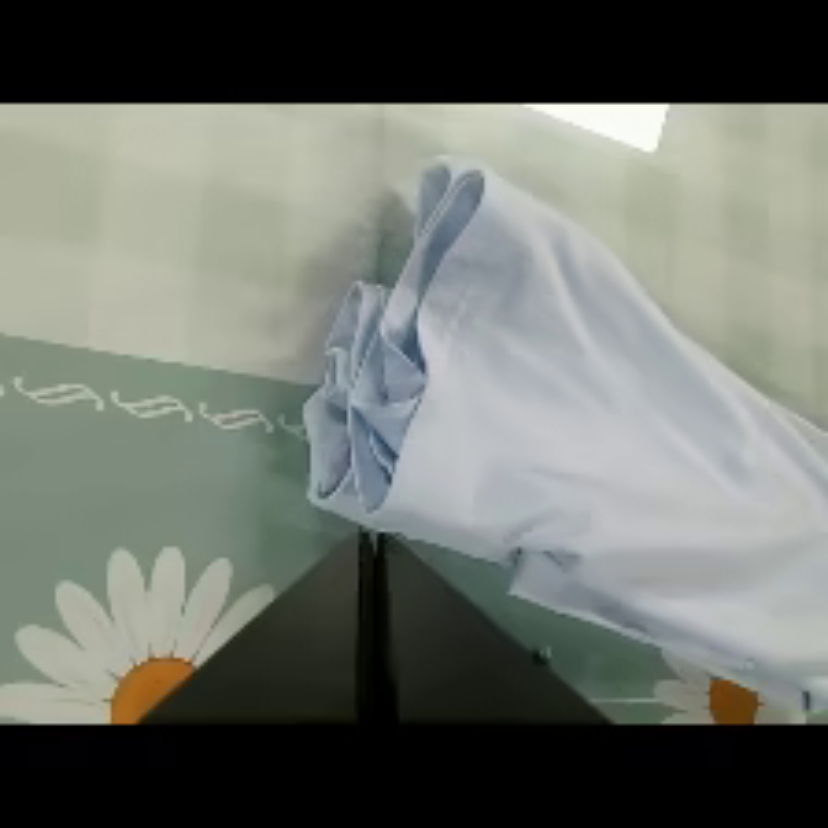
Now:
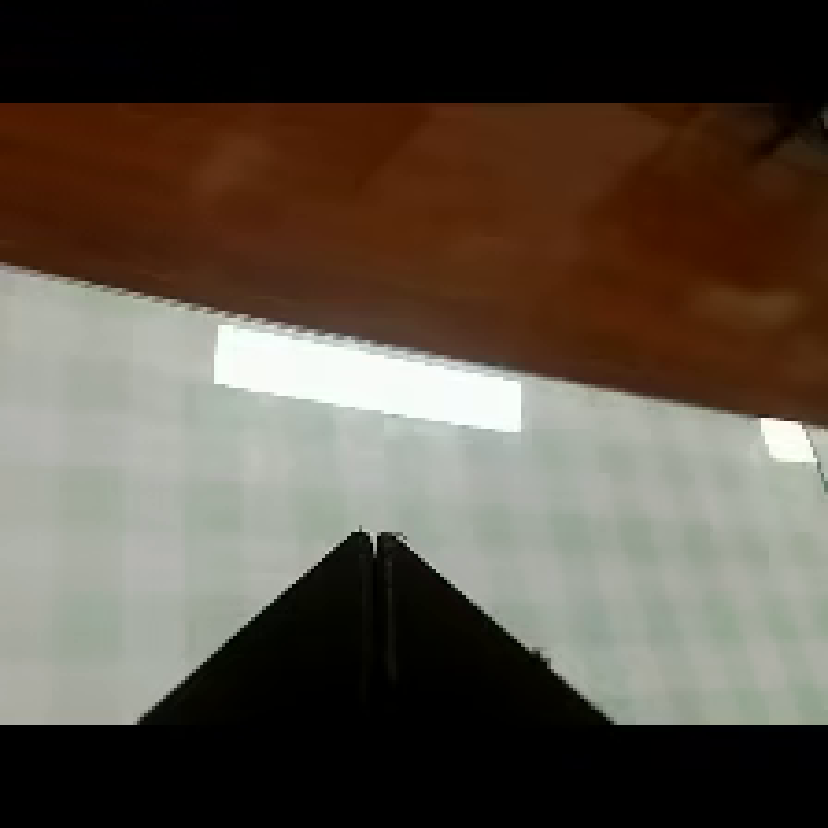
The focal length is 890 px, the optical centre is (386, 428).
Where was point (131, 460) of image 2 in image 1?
out of view
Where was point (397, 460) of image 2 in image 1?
out of view
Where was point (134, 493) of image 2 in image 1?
out of view
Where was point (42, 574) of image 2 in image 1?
out of view
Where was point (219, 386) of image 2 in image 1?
out of view
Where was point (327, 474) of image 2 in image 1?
out of view
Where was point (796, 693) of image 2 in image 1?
out of view
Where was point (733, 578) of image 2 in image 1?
out of view
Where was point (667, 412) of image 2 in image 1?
out of view
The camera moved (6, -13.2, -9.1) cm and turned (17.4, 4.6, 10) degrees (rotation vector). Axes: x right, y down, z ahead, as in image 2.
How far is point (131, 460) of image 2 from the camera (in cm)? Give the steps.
Same point in image 1: out of view, so can't triangulate
Estimated depth ≈ 54.6 cm
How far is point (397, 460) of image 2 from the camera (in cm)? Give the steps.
Same point in image 1: out of view, so can't triangulate
Estimated depth ≈ 65.5 cm
